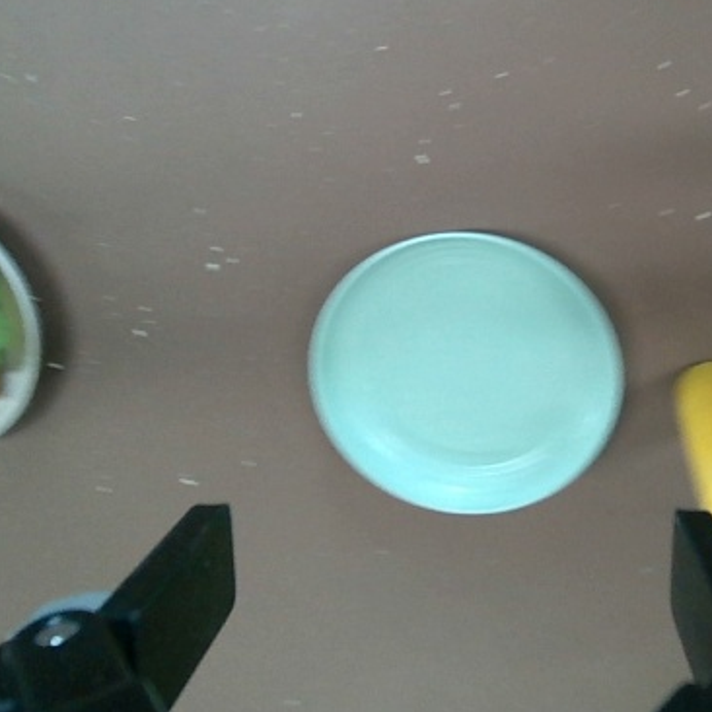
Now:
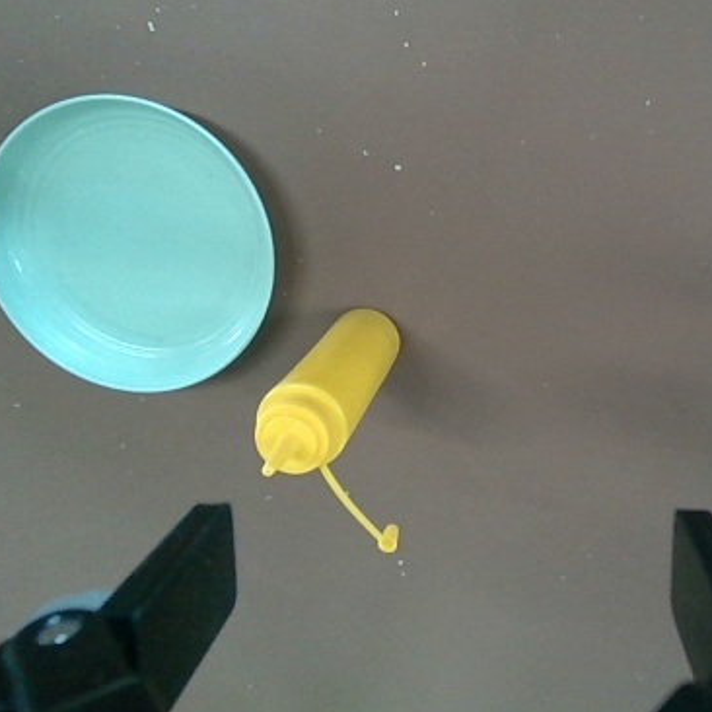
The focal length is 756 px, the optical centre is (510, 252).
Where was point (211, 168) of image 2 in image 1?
[520, 275]
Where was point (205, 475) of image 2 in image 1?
[587, 569]
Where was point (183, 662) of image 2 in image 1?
on the gripper
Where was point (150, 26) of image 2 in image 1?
[423, 159]
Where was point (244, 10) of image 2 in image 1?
[510, 113]
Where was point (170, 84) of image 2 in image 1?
[455, 208]
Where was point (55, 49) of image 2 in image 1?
[336, 211]
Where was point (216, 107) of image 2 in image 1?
[507, 215]
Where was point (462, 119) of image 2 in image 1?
out of view
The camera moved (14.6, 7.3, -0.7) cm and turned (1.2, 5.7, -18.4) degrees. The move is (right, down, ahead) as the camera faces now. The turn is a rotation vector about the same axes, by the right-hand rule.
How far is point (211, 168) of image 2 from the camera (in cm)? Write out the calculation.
Same point in image 1: (520, 275)
Lens distortion: small
With the camera's turn undone = (520, 275) rotated by (-1.2, -5.7, 18.4) degrees = (436, 281)
Shift in x = 436 − 211 = 225 px
Pixels from centre = 436 − 510 = -74 px
Depth = (focal length × move right − pixels from centre × move ahead) / shift = (756 × 14.6 − (-74) × (-0.7)) / 225 = (11037.6 − 51.8) / 225 = 10985.8 / 225 = 48.8 cm
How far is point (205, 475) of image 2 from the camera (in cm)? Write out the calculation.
Same point in image 1: (587, 569)
Lens distortion: small
With the camera's turn undone = (587, 569) rotated by (-1.2, -5.7, 18.4) degrees = (406, 584)
Shift in x = 406 − 205 = 201 px
Pixels from centre = 406 − 510 = -104 px
Depth = (focal length × move right − pixels from centre × move ahead) / shift = (756 × 14.6 − (-104) × (-0.7)) / 201 = (11037.6 − 72.8) / 201 = 10964.8 / 201 = 54.6 cm
